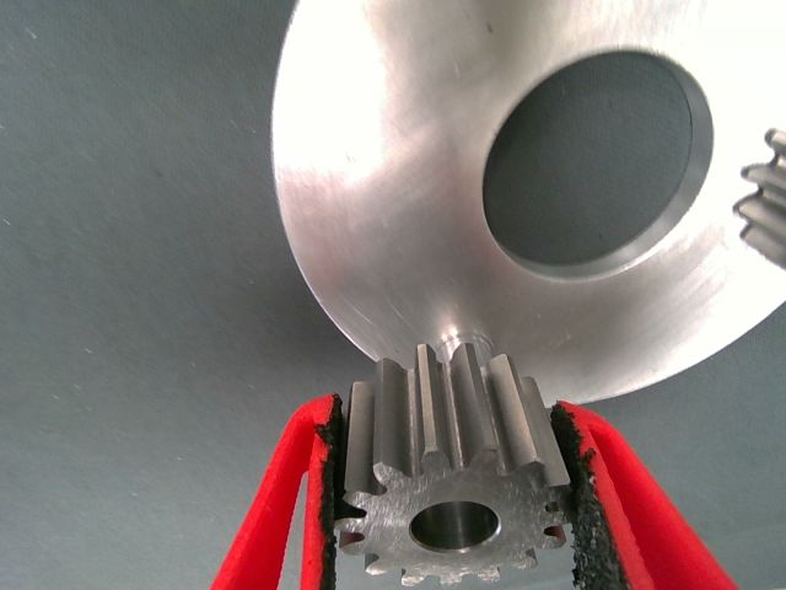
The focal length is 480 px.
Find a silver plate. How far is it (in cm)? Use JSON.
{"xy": [397, 92], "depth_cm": 9.1}
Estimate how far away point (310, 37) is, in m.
0.085
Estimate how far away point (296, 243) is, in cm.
10.5
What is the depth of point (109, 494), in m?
0.155
